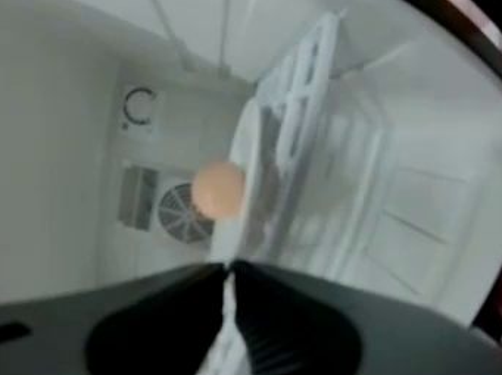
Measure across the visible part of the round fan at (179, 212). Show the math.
Physical size ≈ 7.9 cm
Endpoints: (167, 189), (195, 243)
Size in the image = √((195 − 167)² + (243 − 189)²) = 61 px
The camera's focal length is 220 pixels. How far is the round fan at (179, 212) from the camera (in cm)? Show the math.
Depth = focal length × physical size / size in the image = 220 × 7.9 / 61 = 28.5 cm
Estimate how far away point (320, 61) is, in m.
0.086
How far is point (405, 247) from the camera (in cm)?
20.3
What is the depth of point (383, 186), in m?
0.265
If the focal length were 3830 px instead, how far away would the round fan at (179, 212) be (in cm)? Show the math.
Depth = focal length × physical size / size in the image = 3830 × 7.9 / 61 = 496.0 cm
